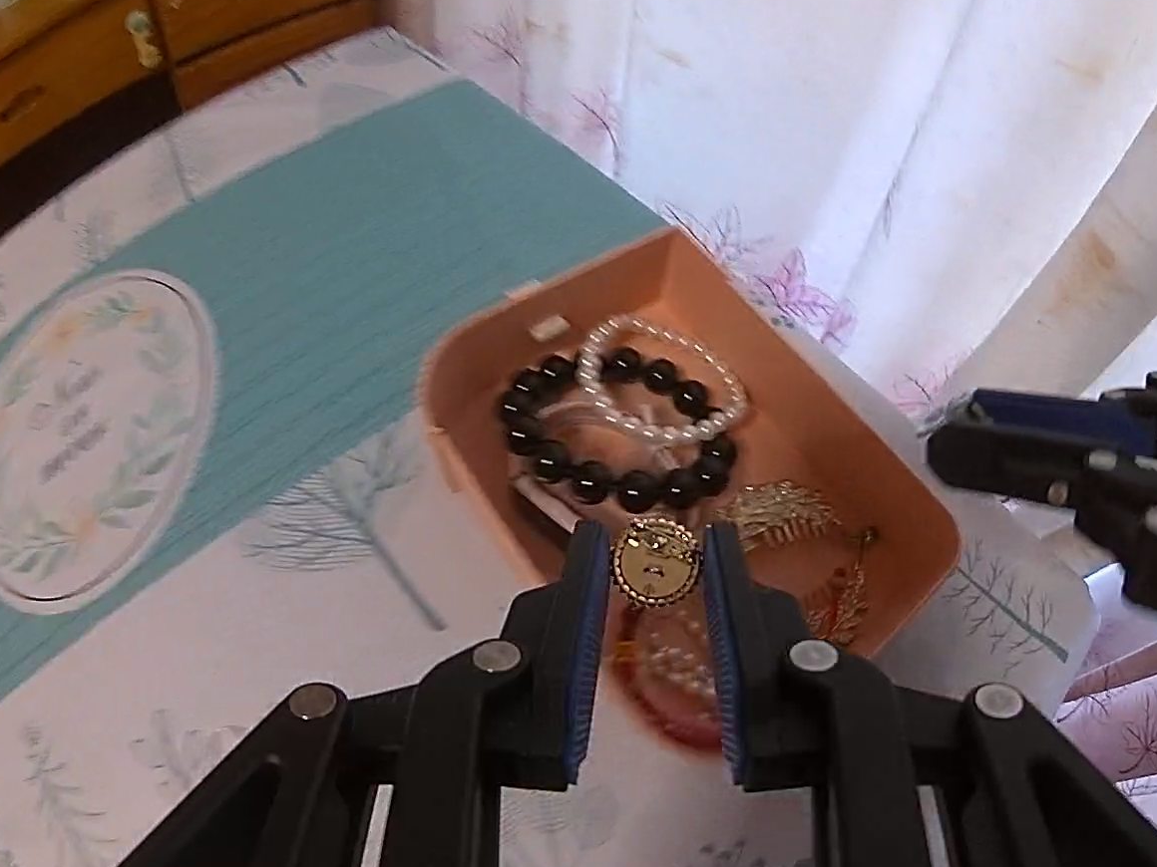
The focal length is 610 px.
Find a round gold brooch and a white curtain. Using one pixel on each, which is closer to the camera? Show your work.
Round gold brooch: pixel (655, 576), depth ≈ 12.2 cm
White curtain: pixel (875, 46), depth ≈ 31.8 cm
Compare the depths: 12.2 < 31.8
Closer: round gold brooch
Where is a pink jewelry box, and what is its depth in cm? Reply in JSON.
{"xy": [915, 484], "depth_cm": 20.7}
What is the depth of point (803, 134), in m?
0.388
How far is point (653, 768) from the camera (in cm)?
17.8
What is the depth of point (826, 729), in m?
0.066
